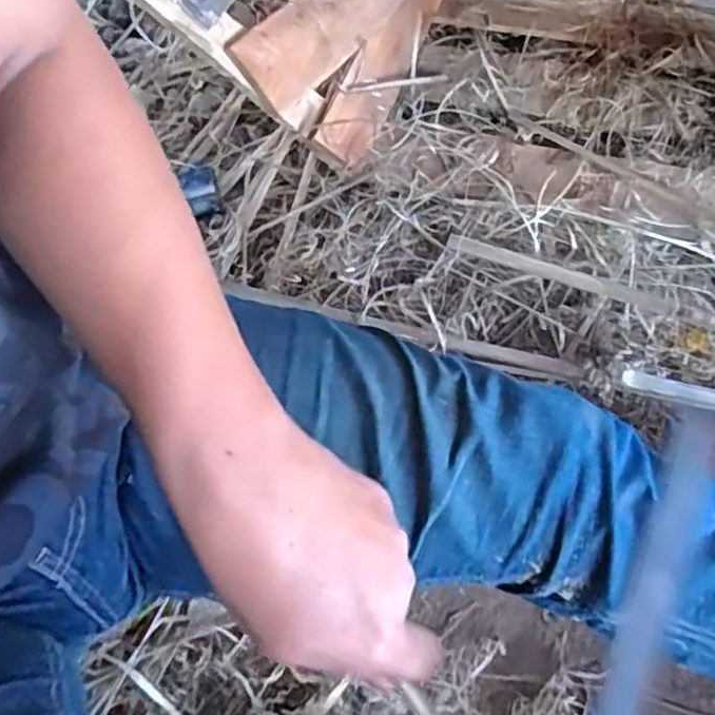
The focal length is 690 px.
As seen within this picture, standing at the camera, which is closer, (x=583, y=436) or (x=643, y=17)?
(x=583, y=436)

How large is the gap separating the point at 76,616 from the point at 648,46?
0.72m

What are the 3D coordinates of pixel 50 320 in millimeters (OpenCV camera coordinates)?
(-141, -20, 339)

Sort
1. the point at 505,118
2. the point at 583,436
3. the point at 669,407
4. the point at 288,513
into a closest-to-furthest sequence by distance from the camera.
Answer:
1. the point at 288,513
2. the point at 583,436
3. the point at 669,407
4. the point at 505,118

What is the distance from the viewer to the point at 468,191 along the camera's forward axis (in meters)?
0.69

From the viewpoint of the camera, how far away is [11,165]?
0.30m

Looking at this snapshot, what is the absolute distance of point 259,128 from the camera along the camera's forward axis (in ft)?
2.60

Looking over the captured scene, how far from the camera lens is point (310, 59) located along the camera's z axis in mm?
672

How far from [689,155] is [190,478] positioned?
2.006 ft

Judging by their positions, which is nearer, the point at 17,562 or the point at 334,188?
the point at 17,562

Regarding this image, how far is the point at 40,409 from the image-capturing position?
375mm

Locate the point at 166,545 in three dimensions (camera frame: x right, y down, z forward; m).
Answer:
(-0.108, 0.104, 0.439)

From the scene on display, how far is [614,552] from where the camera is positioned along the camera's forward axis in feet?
1.45

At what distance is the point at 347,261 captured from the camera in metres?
0.70

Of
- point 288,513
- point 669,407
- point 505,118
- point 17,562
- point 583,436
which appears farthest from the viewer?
point 505,118

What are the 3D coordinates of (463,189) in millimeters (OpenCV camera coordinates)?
(110, -176, 690)

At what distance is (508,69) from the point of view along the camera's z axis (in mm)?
750

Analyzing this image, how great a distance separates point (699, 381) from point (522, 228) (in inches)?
8.86

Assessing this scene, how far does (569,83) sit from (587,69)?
2.9 centimetres

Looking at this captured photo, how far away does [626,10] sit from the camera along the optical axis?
2.454 feet

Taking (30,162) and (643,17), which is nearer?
(30,162)

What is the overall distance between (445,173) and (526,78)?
0.540ft

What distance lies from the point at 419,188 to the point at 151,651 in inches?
18.50
